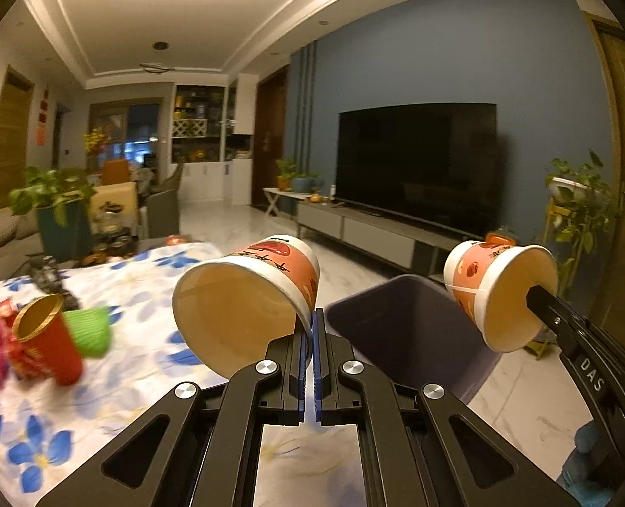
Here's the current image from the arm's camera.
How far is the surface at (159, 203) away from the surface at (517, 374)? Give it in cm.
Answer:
Looks like 259 cm.
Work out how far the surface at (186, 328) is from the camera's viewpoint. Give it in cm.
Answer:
It's about 12 cm away.
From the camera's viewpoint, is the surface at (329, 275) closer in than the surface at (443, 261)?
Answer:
No.
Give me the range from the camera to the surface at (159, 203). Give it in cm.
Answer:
Close to 182 cm.
